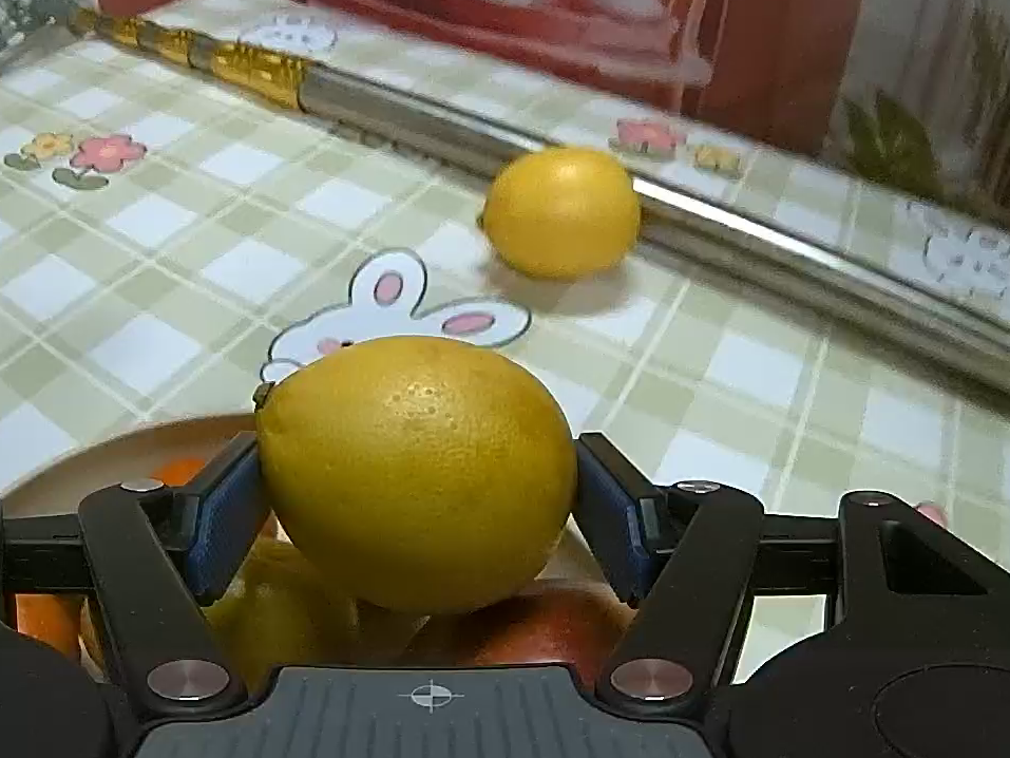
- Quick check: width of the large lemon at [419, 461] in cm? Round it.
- 5 cm
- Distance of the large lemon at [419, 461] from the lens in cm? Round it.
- 12 cm
